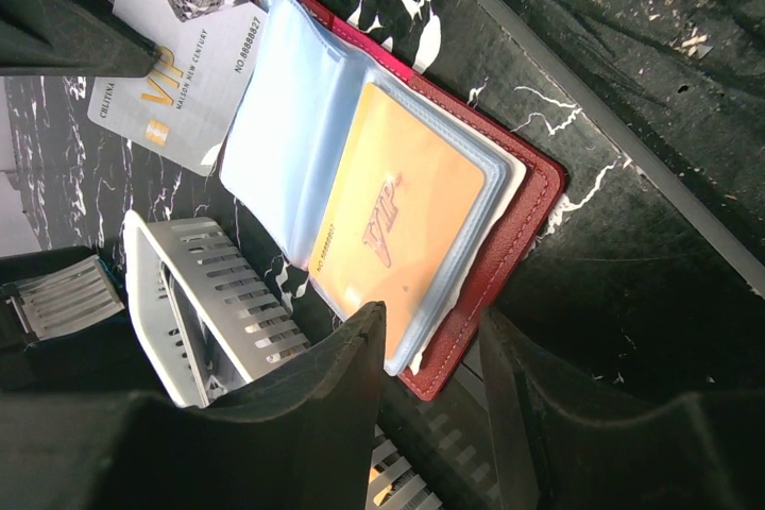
If the image were mirrored left-to-right, which side would the gold VIP card at [407, 185] be on relative to the grey-silver VIP card at [169, 108], left or right?
Answer: left
If the box drawn around the gold VIP card at [407, 185] is expanded until it covers the grey-silver VIP card at [169, 108] too, which vertical edge of the box stays where it was, the right or left one?
Answer: right
To grab the white slotted basket at [244, 316], should the gripper move toward the left or right side of the image?
Answer: left
